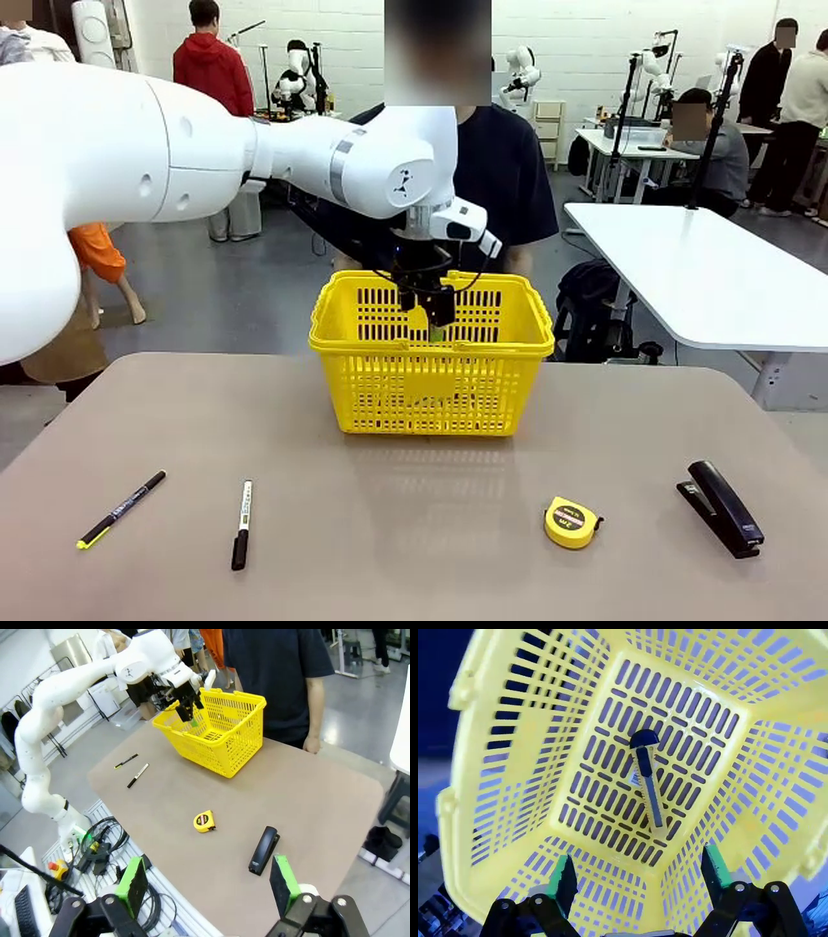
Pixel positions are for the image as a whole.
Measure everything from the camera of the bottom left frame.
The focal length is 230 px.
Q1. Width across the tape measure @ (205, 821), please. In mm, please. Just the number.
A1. 62

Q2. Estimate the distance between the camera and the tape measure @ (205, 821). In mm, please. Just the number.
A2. 665

